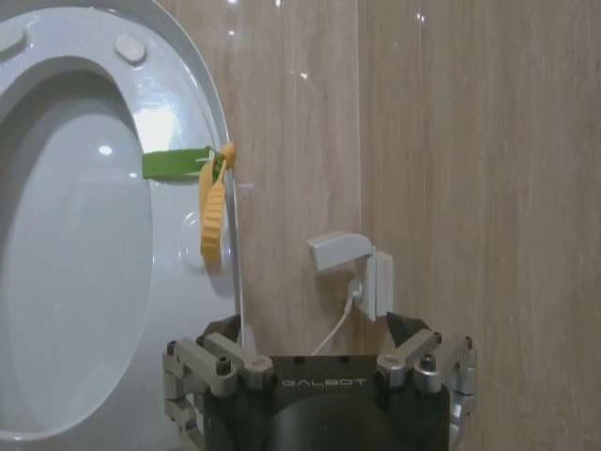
Query: Verify: point <75, 123> has smaller depth from the camera than point <198, 294>. (yes/no)
Result: No.
Query: From the viewpoint of this shot, is point <559, 228> under 200 millimetres away? (yes/no)
Result: No.
Query: Let me know whether the green strip at pixel <174, 162> is farther from the camera than 800 millimetres. (yes/no)
Result: No.
Query: How much distance lies between the green strip at pixel <174, 162> and point <521, 383>, point to point?
Result: I get 403 millimetres.
Query: From the camera, how far is point <229, 283>?
Result: It's roughly 302 millimetres from the lens.
Query: Please tell me the depth of point <521, 383> as seen from the camera.
Result: It's 311 millimetres away.
